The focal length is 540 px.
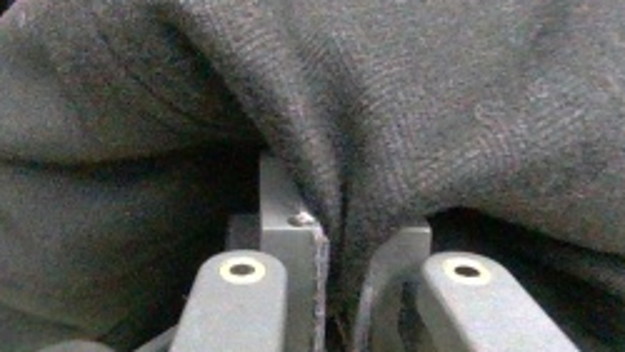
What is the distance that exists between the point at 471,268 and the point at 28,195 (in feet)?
0.25

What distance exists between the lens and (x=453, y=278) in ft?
0.25

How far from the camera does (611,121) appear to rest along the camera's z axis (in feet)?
0.25

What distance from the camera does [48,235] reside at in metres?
0.10

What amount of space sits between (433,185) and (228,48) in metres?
0.03

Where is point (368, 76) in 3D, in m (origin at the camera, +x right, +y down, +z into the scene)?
(0.008, -0.014, 0.078)

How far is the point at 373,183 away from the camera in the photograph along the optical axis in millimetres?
77

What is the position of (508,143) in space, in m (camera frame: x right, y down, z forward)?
(0.026, -0.005, 0.075)

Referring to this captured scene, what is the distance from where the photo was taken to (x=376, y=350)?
8.8 cm

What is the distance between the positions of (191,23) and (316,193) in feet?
0.10

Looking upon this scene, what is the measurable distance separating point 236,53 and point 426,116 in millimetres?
28

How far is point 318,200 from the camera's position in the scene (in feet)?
0.27

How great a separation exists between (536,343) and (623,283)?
1.47 inches

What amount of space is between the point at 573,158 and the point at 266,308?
0.05m

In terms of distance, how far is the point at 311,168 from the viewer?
3.13 inches

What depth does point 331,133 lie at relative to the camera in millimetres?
80

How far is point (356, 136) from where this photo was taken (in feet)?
0.26

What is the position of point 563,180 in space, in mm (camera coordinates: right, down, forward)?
(34, 1, 77)
